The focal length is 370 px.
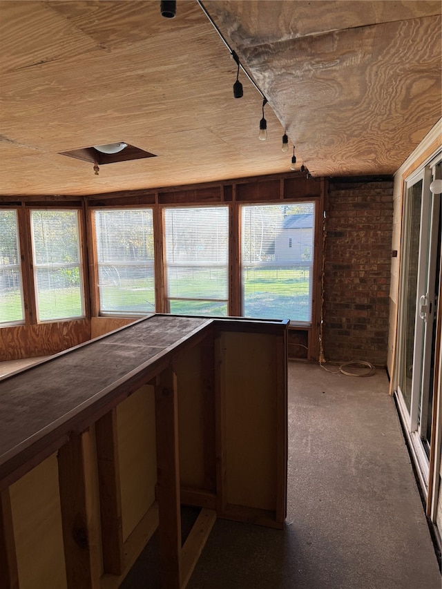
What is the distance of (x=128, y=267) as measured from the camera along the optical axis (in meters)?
5.82

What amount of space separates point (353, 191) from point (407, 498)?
11.6 feet

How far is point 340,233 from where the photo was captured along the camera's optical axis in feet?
15.6

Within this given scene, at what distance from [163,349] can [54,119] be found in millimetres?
1673

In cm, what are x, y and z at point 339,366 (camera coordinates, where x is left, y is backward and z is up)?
(-155, -479, -94)

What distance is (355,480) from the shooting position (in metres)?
2.52

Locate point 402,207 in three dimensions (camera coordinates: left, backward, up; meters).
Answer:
(-1.77, -3.56, 0.85)

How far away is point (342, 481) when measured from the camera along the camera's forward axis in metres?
2.50

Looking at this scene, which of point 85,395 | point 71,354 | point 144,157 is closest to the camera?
point 85,395

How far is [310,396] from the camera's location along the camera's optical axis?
12.8 feet

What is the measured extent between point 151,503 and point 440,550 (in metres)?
1.58

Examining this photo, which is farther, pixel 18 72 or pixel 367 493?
pixel 367 493

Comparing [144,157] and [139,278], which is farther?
[139,278]

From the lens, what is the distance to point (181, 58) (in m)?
1.61

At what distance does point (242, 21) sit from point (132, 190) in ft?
15.1

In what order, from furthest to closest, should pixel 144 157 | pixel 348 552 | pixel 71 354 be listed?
pixel 144 157 > pixel 348 552 > pixel 71 354

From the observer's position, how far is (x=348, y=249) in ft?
15.6

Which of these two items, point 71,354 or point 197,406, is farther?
point 197,406

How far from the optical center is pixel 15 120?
7.38 feet

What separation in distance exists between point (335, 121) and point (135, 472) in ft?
7.91

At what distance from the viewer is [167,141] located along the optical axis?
9.62 feet

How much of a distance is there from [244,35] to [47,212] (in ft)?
16.6

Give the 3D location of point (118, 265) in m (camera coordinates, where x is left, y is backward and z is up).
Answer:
(1.64, -5.86, 0.46)
